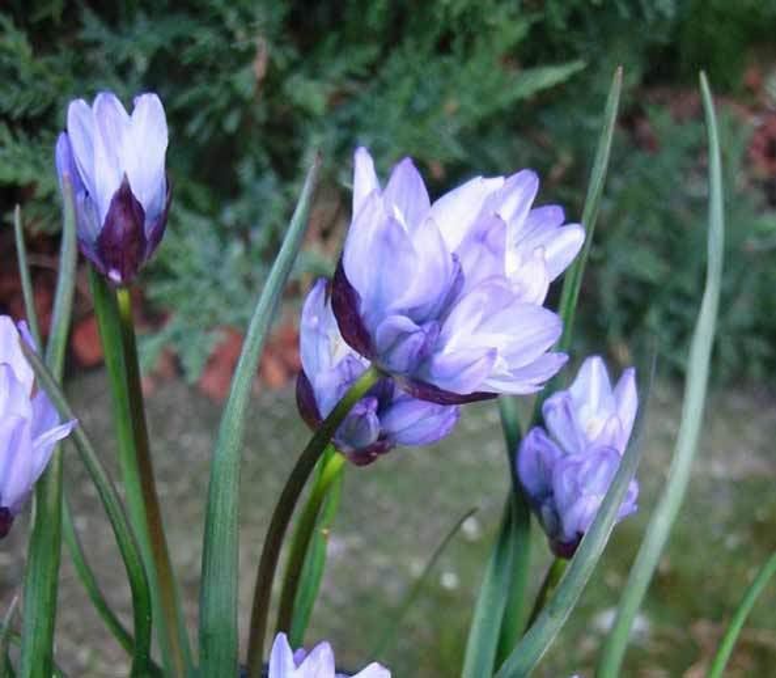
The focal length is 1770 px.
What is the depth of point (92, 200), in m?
0.336
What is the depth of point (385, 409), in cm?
32.6
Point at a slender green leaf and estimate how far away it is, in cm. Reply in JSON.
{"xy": [564, 344], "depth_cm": 37.8}
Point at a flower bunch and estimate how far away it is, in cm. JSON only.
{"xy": [453, 282], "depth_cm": 30.2}
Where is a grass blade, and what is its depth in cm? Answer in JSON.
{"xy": [589, 212], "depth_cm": 36.4}
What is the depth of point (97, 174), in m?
0.335
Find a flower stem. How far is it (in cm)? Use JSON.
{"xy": [306, 535], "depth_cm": 33.2}
